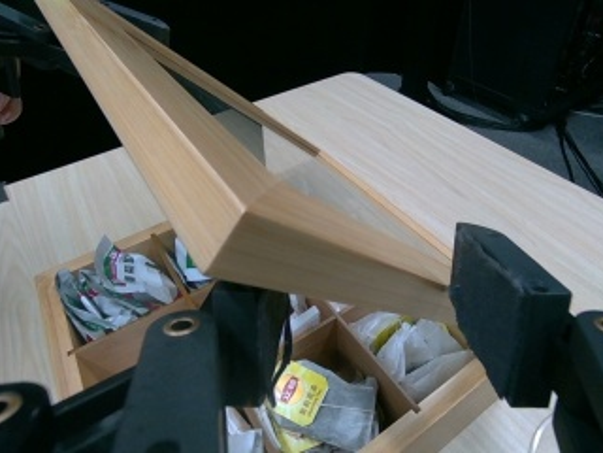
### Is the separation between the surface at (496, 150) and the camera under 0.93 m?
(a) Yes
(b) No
(a)

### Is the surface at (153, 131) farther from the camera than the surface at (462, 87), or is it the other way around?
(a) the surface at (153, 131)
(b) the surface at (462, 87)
(b)

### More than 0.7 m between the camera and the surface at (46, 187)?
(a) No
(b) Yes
(a)

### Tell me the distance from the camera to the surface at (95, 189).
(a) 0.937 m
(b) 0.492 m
(b)

